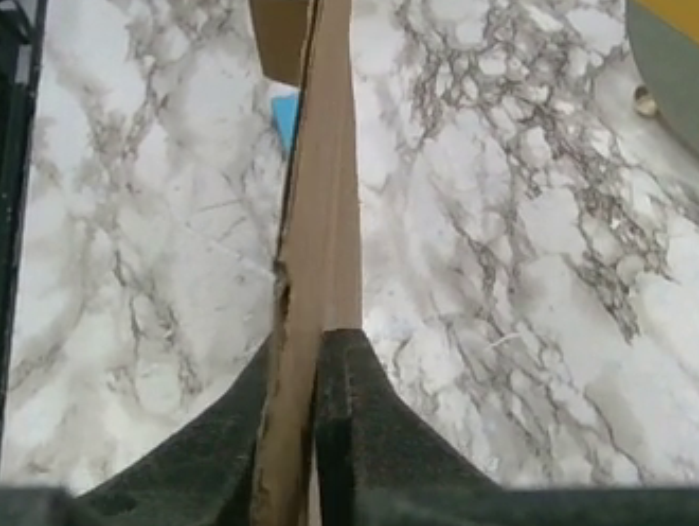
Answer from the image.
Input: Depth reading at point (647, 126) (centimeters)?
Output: 60.6
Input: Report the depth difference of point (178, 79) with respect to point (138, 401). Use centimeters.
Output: 16.2
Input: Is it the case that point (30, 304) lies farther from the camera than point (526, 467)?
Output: yes
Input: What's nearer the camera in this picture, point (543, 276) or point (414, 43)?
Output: point (543, 276)
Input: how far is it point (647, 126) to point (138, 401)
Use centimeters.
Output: 40.4
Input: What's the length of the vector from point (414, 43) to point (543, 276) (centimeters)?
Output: 24.3
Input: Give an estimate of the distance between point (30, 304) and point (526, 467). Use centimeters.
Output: 32.6
